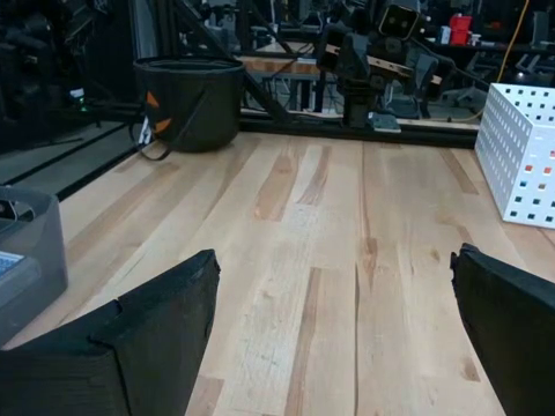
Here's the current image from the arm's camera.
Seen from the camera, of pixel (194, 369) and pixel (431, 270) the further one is pixel (431, 270).
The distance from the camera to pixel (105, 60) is 81.0 cm.
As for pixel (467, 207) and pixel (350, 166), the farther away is pixel (350, 166).
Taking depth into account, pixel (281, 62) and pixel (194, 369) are 170.2 cm apart.
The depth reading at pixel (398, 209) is 47.2 cm.
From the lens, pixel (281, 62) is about 165.3 cm away.
